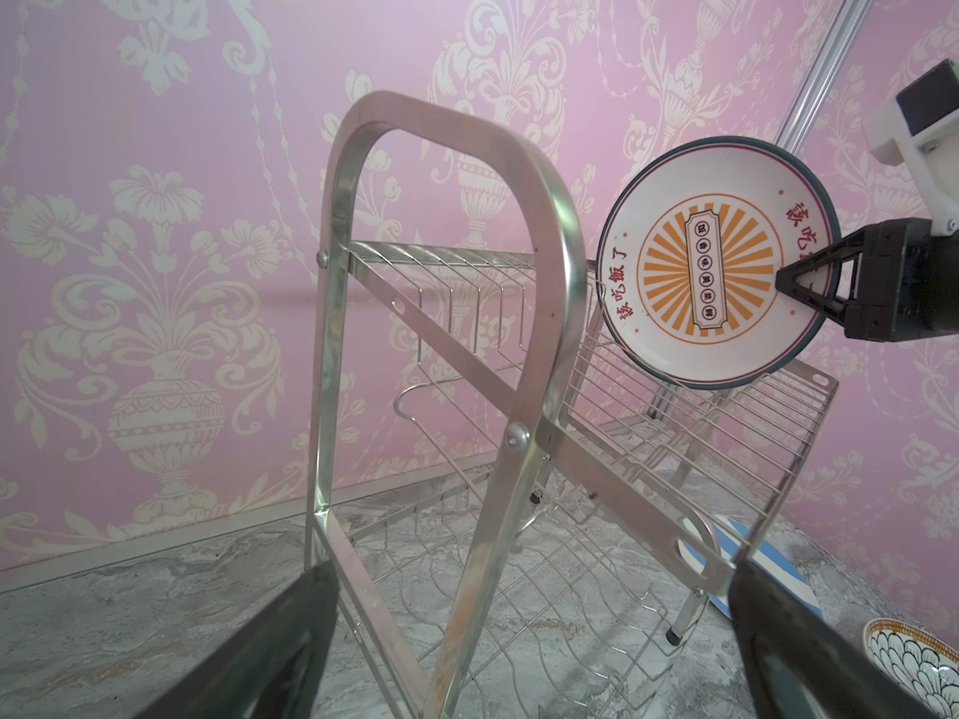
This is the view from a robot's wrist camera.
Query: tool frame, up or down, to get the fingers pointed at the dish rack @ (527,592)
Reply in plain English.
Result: In the end effector's frame, pointing straight at the dish rack @ (527,592) requires the gripper to move down.
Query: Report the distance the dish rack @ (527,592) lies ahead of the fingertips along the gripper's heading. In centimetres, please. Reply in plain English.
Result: Ignoring sideways offset, the dish rack @ (527,592) is ahead of the fingertips along the gripper's pointing direction by 23.3 centimetres.
